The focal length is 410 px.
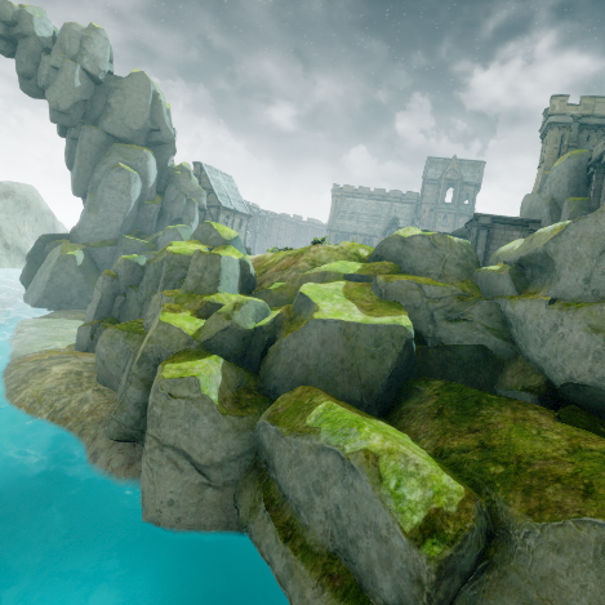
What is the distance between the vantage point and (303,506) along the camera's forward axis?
391 inches

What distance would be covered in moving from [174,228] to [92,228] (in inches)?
308

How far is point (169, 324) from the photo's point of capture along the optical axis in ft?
49.4

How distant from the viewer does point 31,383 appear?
65.5 ft

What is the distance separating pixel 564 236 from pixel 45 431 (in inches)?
783

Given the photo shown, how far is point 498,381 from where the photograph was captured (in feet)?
42.3

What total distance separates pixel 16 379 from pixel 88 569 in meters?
12.2

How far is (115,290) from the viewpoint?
26185 millimetres

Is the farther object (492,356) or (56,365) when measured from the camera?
(56,365)

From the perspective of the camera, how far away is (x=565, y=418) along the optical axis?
1051 centimetres

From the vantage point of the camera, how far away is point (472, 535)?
7088 millimetres

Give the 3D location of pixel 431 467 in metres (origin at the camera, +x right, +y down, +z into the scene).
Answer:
(2.50, 3.12, 7.98)

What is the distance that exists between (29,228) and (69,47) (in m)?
39.6

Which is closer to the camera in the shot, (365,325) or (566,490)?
(566,490)

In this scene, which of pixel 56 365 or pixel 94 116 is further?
pixel 94 116

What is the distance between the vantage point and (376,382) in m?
12.1

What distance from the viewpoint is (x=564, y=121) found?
97.9 ft

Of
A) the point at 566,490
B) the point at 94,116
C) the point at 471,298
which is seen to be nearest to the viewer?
the point at 566,490

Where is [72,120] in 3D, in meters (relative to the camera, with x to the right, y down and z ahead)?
(-22.90, -18.53, 42.85)

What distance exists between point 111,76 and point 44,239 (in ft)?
60.4

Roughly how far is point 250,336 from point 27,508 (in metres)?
9.26

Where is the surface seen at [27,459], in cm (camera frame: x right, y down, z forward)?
(-1004, 571, 1712)

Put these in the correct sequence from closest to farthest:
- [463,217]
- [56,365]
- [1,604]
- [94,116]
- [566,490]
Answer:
[566,490] < [1,604] < [56,365] < [94,116] < [463,217]
